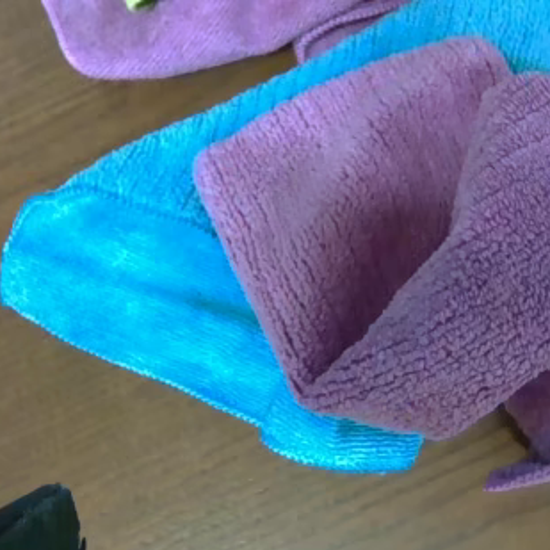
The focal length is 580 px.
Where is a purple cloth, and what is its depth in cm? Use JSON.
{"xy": [186, 36], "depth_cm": 24.8}
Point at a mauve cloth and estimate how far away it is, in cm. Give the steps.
Position in the image: (509, 248)
Endpoints: (479, 418), (535, 73)
Size in pixels = sqrt((535 - 479)**2 + (418 - 73)**2) = 350 px
Physical size ~ 9.6 cm
Depth = focal length * physical size / size in pixels = 580 * 9.6 / 350 = 15.9 cm
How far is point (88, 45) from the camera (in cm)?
25.2
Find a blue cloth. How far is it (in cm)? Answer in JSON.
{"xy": [118, 278], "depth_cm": 24.1}
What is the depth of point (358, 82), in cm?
21.5
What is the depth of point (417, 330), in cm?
15.8
